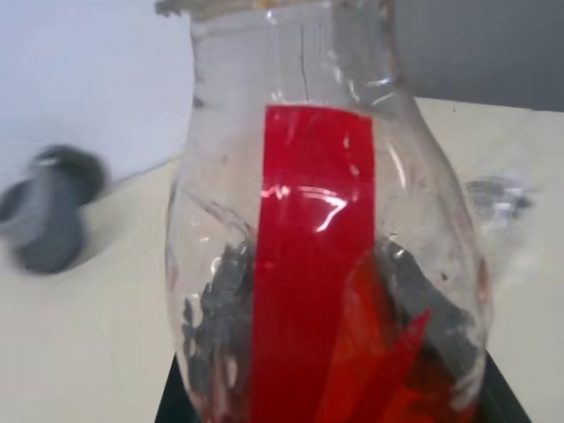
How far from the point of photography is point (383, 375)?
55mm

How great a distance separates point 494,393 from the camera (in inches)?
2.32

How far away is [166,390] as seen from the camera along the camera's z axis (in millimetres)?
63

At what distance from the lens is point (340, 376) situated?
5.6 centimetres

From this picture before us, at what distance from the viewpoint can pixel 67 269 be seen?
0.397 metres

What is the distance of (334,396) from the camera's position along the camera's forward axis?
5.4cm
